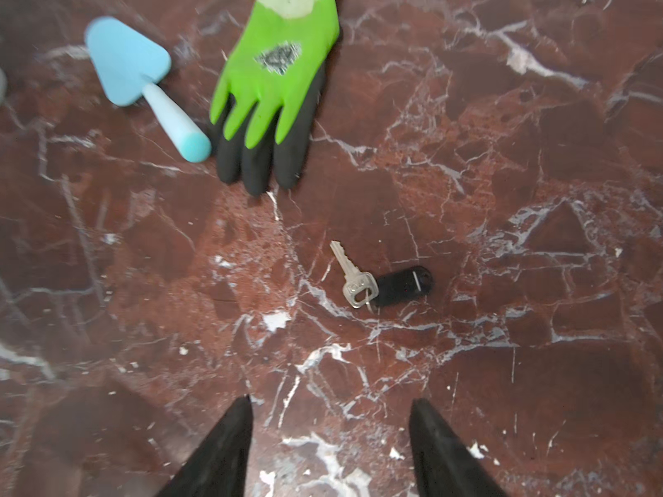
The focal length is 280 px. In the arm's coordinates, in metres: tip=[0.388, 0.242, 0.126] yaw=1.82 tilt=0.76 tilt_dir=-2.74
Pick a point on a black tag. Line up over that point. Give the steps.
Black tag: pixel (402, 283)
Spot straight below the gripper: (346, 371)
Offset right in the picture: about 0.044 m
Offset up in the picture: about 0.058 m
Picture right, in the arm's axes = (cos(yaw), sin(yaw)) = (cos(1.82), sin(1.82)) = (-0.247, 0.969)
Picture up, in the arm's axes = (-sin(yaw), cos(yaw)) = (-0.969, -0.247)
Move = offset right * picture right + offset up * picture up = 0.044 * (-0.247, 0.969) + 0.058 * (-0.969, -0.247) = (-0.067, 0.028) m
Goal = tip + move = (0.388, 0.242) + (-0.067, 0.028) = (0.321, 0.270) m
Length of the move = sqrt((-0.067)^2 + 0.028^2) = 0.073 m
Lined up to begin with (within 0.02 m)? 0.073 >= 0.02, so no
